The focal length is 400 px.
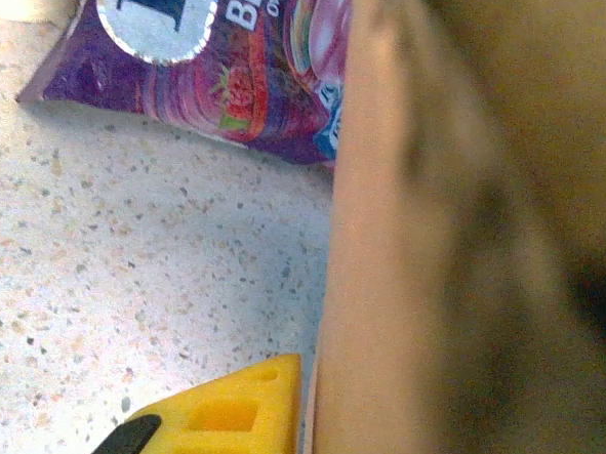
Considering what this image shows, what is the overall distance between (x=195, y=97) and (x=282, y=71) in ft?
0.12

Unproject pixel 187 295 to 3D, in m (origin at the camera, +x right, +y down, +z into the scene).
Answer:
(-0.048, 0.029, 0.167)

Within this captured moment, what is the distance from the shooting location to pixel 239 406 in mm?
69

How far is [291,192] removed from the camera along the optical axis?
195 millimetres

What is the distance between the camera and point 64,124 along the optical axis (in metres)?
0.15

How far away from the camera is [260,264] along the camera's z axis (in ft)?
0.61

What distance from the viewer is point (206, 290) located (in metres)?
0.17

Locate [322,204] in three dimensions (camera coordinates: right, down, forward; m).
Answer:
(0.010, -0.011, 0.205)

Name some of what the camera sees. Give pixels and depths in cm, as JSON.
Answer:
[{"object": "purple snack packet", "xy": [220, 57], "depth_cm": 14.1}]

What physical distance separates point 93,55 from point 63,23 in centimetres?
3.3

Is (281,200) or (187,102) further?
(281,200)

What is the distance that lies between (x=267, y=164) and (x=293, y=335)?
0.272ft

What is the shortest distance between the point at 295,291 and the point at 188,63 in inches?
4.35

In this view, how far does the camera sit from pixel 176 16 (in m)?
0.13

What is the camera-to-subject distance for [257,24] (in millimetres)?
145

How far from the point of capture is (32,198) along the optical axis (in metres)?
0.14

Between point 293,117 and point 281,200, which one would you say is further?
point 281,200

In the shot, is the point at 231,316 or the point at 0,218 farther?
the point at 231,316
